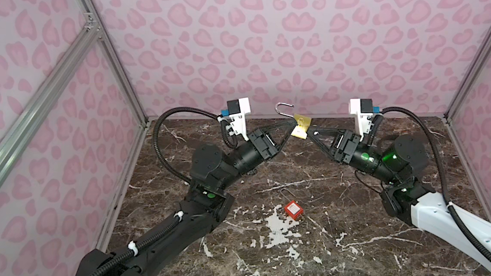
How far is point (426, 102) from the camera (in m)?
1.225
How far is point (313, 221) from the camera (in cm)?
95.7
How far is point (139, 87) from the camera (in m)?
1.158
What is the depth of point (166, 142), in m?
1.158
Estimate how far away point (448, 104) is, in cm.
123.8
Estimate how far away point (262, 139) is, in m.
0.639
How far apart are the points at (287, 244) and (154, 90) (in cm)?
72.5
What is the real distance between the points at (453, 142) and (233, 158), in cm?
89.8
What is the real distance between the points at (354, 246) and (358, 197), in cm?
16.0
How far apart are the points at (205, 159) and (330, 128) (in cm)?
25.0
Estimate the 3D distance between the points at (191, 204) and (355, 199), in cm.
56.9
